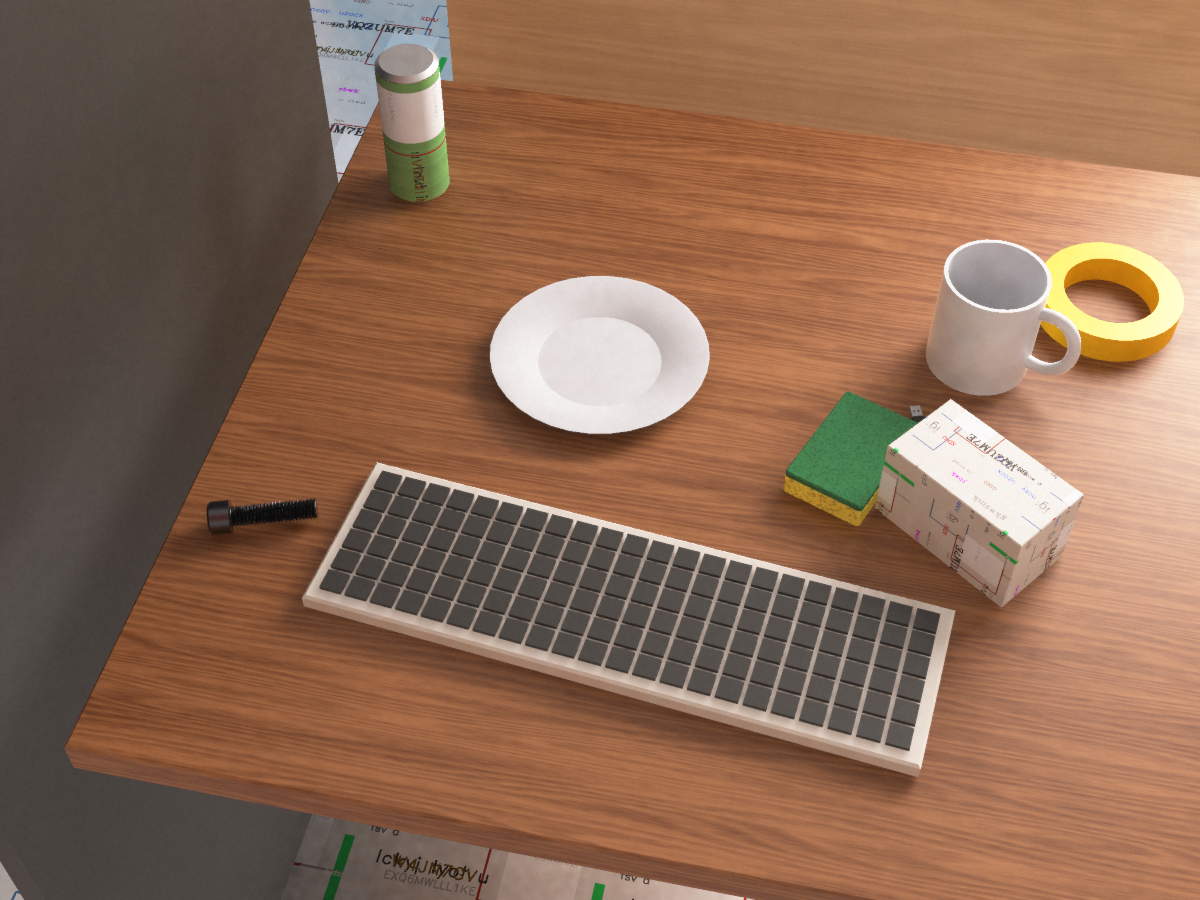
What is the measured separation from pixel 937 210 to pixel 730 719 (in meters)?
0.558

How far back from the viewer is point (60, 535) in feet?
3.825

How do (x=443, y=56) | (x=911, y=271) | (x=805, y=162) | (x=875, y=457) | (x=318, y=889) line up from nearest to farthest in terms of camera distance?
1. (x=875, y=457)
2. (x=911, y=271)
3. (x=805, y=162)
4. (x=318, y=889)
5. (x=443, y=56)

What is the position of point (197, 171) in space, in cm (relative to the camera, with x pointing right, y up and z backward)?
(-32.9, 22.7, -130.5)

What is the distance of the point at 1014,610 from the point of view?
1119 mm

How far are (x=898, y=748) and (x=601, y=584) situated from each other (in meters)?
0.230

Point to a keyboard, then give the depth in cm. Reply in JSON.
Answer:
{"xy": [640, 615], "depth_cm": 109.6}

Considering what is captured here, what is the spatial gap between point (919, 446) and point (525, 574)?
0.291 m

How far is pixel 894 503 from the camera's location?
115.5 cm

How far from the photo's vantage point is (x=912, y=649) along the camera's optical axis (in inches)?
42.42

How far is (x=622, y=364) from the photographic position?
1.269 meters

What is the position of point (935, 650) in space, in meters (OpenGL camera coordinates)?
(0.227, -0.136, -1.080)

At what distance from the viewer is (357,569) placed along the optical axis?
112.1cm

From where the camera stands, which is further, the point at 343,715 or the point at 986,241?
the point at 986,241

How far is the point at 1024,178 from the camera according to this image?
1424 millimetres

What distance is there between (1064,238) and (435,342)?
546 mm

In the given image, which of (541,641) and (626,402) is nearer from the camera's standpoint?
(541,641)

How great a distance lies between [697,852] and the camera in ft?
3.278
